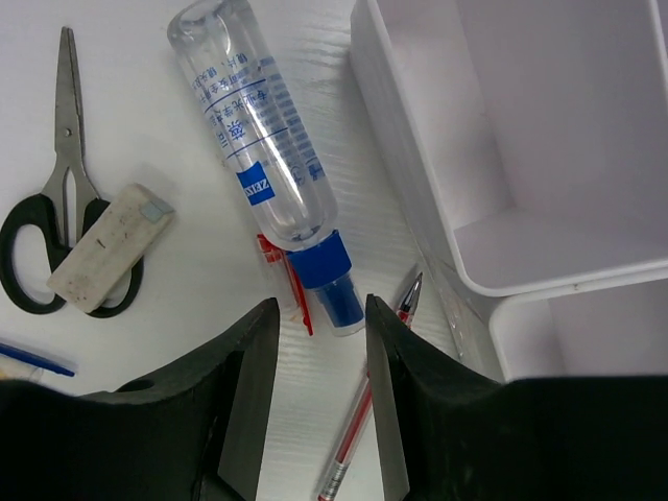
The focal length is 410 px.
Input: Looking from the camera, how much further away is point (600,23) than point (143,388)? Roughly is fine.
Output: 29 millimetres
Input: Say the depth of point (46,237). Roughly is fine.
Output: 170 millimetres
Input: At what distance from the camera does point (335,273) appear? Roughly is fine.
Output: 161 millimetres
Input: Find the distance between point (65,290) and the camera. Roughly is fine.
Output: 162 millimetres
